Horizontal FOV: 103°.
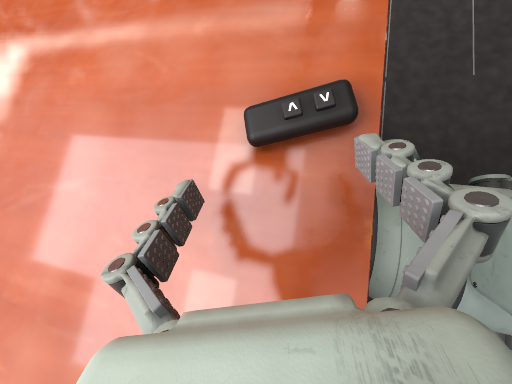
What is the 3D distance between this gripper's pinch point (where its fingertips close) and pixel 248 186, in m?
0.043

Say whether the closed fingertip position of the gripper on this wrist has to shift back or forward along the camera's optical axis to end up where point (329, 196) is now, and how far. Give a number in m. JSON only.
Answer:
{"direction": "forward", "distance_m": 0.019}

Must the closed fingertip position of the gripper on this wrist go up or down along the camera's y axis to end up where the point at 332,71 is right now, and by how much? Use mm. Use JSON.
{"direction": "up", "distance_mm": 98}

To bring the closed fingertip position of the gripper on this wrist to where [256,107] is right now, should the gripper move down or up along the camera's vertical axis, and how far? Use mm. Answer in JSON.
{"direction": "up", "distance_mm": 60}

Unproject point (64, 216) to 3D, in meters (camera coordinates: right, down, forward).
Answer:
(-0.221, 0.028, 0.233)

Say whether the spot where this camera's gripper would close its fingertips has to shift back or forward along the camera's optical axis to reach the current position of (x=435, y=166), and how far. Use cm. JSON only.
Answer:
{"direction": "back", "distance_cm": 6.5}

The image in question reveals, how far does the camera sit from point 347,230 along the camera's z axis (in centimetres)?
16.0

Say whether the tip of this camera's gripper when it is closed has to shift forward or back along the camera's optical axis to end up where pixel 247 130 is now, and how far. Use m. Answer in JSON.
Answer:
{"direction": "forward", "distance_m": 0.029}

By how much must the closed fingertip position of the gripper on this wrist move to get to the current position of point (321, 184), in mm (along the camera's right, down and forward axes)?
(45, 8, 23)

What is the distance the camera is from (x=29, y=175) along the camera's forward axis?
261 mm

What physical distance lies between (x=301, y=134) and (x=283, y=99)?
34 millimetres

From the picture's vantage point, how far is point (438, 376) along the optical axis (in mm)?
28

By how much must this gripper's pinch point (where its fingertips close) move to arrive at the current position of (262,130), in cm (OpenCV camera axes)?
(-0.5, -3.8, 2.3)

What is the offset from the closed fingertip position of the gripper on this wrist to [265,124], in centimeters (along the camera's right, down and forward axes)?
(-0.3, -4.3, 2.4)

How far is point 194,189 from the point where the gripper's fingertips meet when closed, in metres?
0.059

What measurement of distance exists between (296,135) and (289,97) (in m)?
0.033

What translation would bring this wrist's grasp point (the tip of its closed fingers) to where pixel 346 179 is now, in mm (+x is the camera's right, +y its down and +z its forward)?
(64, 4, 19)

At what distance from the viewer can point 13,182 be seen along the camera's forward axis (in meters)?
0.265

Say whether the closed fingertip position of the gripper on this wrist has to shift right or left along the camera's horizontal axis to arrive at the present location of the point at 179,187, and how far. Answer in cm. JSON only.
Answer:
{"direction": "left", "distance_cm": 6.6}

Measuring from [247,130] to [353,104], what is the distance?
87mm
